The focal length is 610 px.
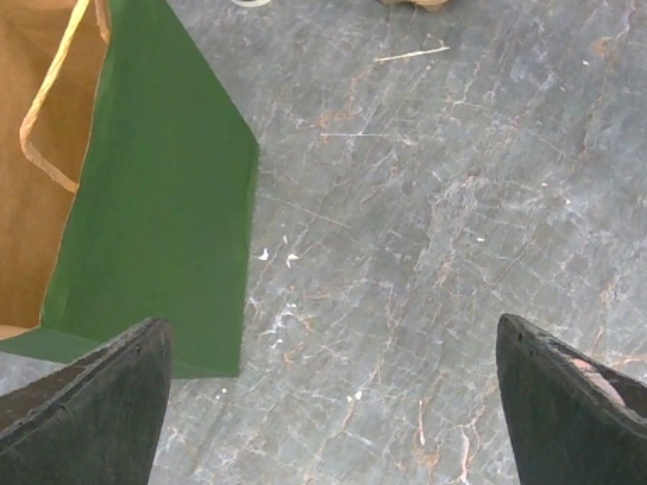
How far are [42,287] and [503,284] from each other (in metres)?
0.347

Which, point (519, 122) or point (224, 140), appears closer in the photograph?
point (224, 140)

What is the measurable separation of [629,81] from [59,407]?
1.820ft

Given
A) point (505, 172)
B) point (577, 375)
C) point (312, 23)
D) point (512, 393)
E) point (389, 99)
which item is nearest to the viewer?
point (577, 375)

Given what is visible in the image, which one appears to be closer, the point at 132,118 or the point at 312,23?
the point at 132,118

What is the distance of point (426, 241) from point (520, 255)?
77 millimetres

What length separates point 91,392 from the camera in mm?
100

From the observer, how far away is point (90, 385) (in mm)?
100

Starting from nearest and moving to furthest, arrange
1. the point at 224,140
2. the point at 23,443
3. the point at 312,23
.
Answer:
the point at 23,443 → the point at 224,140 → the point at 312,23

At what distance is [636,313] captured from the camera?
465mm

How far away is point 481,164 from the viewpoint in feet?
1.708

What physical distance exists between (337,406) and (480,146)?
253 millimetres

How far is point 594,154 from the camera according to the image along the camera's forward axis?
50.7 centimetres

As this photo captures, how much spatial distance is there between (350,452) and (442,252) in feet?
0.583

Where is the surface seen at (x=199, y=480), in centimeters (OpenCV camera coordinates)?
(-9.9, 19.0, 48.1)

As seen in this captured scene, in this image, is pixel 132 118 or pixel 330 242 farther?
pixel 330 242

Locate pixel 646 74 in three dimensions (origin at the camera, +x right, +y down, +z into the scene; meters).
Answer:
(0.283, -0.147, 0.521)

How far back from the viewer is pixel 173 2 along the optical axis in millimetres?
622

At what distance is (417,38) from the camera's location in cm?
56.6

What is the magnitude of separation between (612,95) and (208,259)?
1.223 feet

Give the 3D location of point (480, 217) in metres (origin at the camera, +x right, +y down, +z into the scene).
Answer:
(0.132, -0.021, 0.507)

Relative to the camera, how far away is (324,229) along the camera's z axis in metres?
0.525

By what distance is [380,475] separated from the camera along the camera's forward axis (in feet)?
1.510
